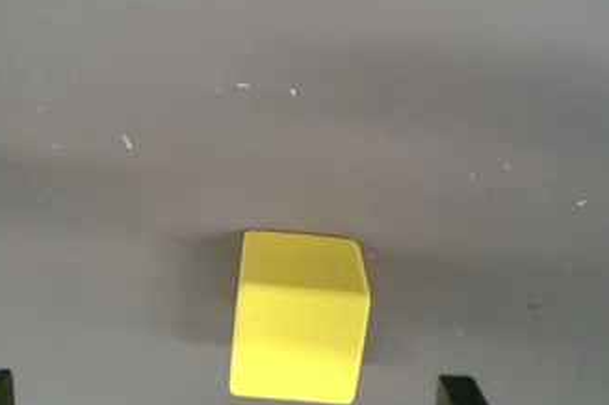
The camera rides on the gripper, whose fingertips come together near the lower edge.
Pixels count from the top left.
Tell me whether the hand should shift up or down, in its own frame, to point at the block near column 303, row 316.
down

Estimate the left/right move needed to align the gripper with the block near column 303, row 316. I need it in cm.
2.1 to the right

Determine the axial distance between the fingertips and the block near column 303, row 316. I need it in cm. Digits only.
10.2

